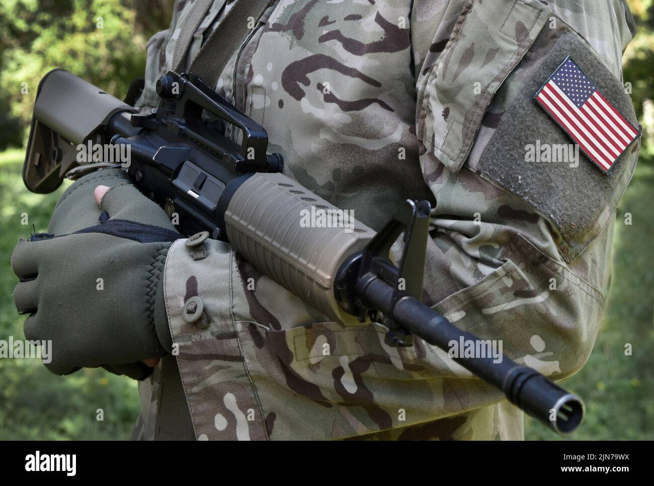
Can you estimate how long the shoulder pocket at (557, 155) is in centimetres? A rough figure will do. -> 19
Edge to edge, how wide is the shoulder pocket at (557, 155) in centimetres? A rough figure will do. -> 13
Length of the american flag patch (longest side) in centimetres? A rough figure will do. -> 9
